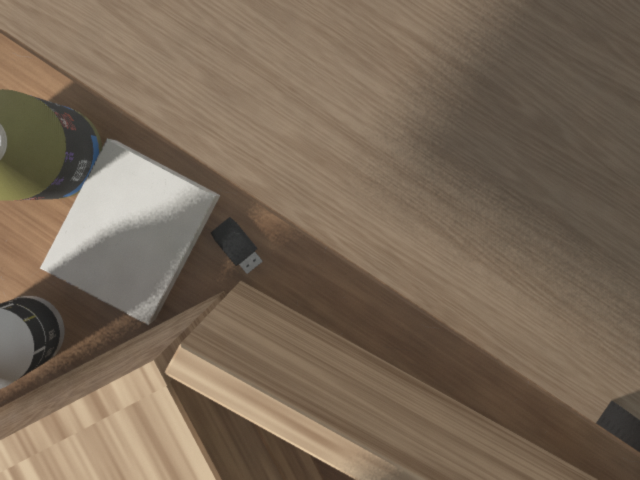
pixel x=144, y=273 camera depth: 825 millimetres
the box near x=130, y=231 depth (from camera): 823 millimetres
est. distance the plug near x=236, y=245 to the box near x=130, y=231: 75 millimetres
point-to-point distance pixel x=547, y=447–pixel x=299, y=459: 175 millimetres
pixel x=317, y=422 depth: 504 millimetres
less depth (pixel x=630, y=283 vs pixel x=547, y=447): pixel x=547, y=447
farther from lens, pixel x=538, y=378 or pixel x=299, y=459: pixel x=538, y=378
real distance pixel x=144, y=273 to pixel x=538, y=378: 955 millimetres
